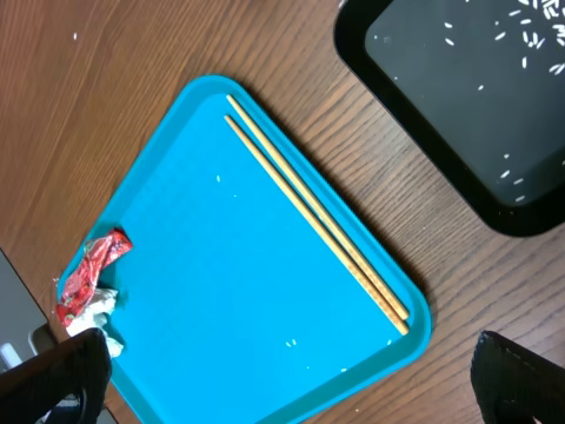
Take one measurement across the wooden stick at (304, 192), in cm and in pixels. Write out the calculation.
Physical size: about 24.3 cm
Edge pixels: (227, 96), (406, 317)
Size in the image = sqrt((406 - 227)^2 + (317 - 96)^2) = 284 px
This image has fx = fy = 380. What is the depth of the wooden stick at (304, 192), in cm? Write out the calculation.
Distance = focal length * physical size / size in the image = 380 * 24.3 / 284 = 32.5 cm
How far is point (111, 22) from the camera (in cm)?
38.0
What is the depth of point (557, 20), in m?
0.229
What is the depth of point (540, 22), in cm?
23.3
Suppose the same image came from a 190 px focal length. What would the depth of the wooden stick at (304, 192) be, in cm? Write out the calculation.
Distance = focal length * physical size / size in the image = 190 * 24.3 / 284 = 16.3 cm
